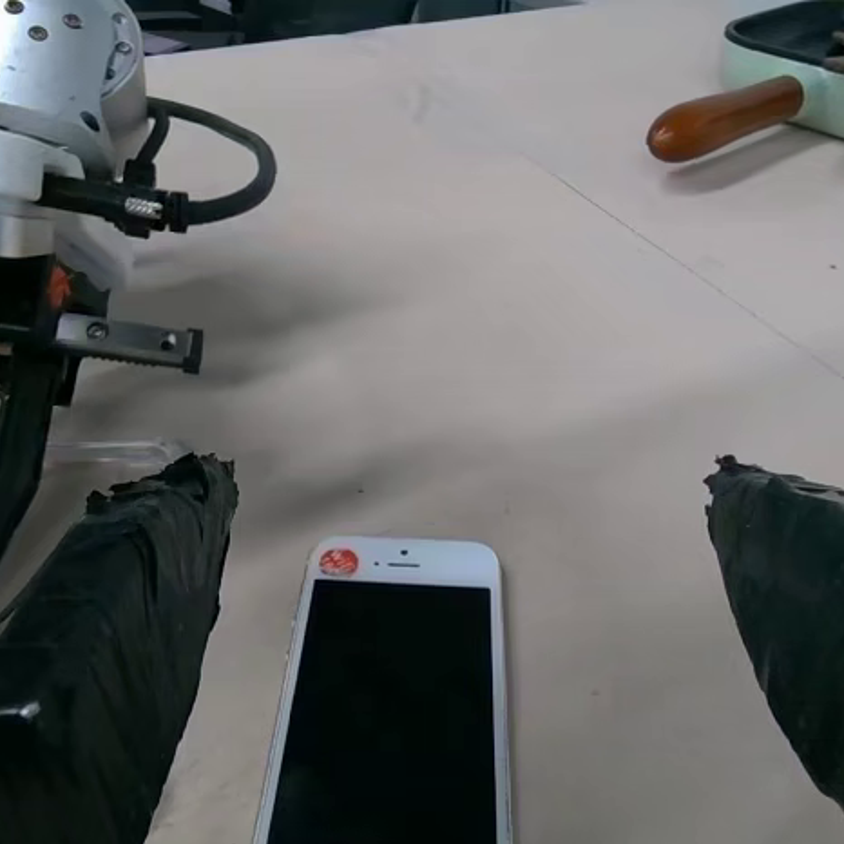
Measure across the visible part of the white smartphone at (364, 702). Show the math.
Actual size ≈ 5.5 cm
Endpoints: (279, 702), (508, 702)
Size in pixels = 508 - 279 = 229 px
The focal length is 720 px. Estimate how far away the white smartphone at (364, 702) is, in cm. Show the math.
Distance = focal length * actual size / size in pixels = 720 * 5.5 / 229 = 17.3 cm
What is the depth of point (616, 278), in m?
0.31
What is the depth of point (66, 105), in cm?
20.0
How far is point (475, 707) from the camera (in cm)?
17.2
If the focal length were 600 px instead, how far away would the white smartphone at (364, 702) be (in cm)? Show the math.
Distance = focal length * actual size / size in pixels = 600 * 5.5 / 229 = 14.4 cm
